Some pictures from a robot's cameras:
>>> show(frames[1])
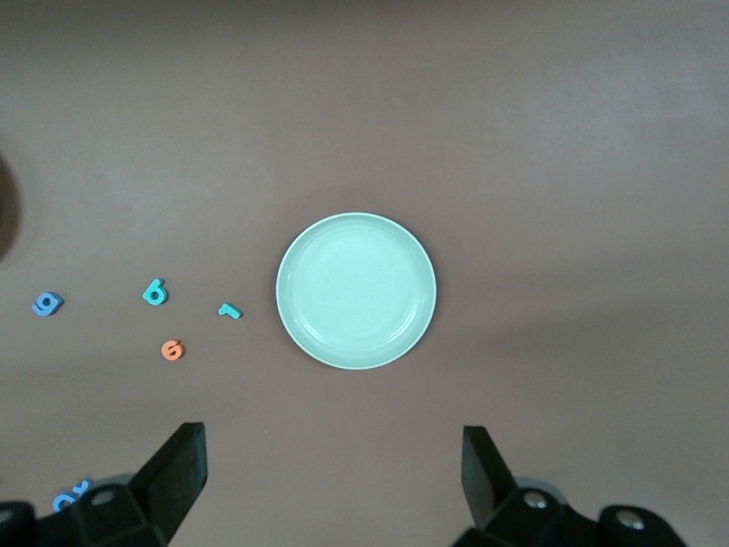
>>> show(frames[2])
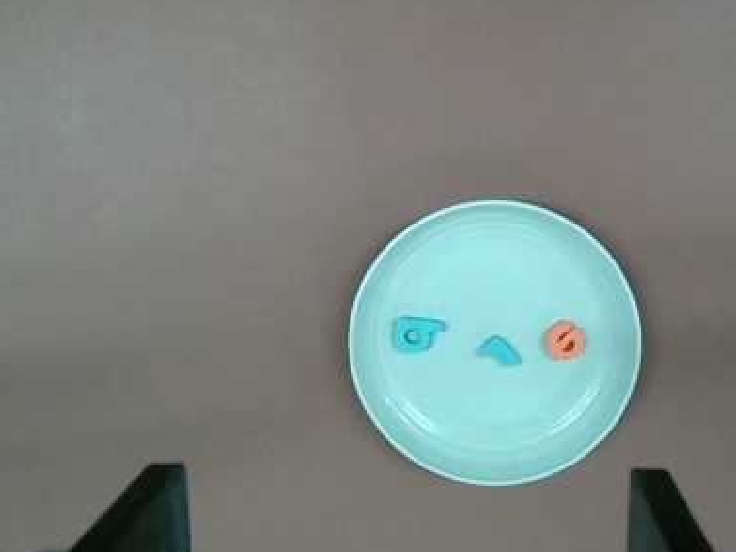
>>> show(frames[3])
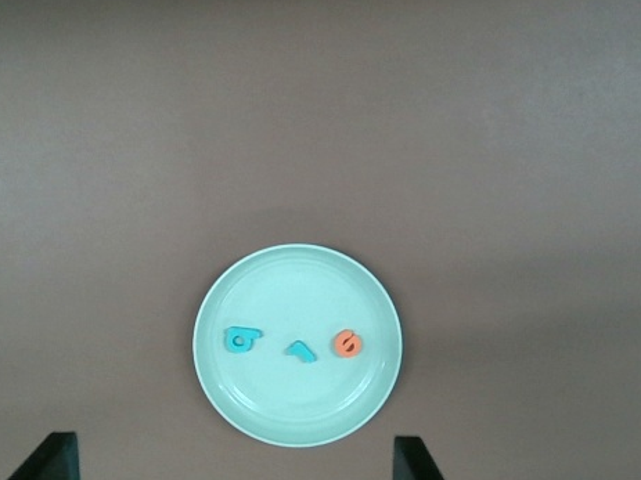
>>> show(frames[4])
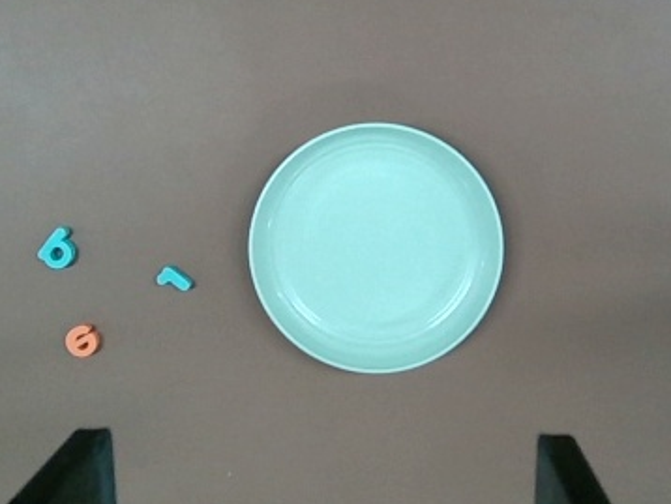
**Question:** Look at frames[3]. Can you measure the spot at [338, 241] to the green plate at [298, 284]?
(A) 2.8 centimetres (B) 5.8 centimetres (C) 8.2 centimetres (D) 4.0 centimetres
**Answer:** B

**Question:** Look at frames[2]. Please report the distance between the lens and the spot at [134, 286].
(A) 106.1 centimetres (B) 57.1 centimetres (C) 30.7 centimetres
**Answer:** B

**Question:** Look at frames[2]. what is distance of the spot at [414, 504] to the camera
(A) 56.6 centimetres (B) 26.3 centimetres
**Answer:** A

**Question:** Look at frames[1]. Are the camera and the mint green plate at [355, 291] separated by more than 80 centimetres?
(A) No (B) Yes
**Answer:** A

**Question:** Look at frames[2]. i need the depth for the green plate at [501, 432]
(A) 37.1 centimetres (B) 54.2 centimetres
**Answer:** B

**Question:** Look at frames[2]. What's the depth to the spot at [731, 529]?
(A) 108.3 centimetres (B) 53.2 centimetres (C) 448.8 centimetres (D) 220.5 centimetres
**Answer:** B

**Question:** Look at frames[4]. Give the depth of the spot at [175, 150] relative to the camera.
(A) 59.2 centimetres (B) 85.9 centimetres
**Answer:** A

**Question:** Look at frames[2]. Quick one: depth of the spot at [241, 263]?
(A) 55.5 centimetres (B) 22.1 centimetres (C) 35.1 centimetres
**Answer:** A

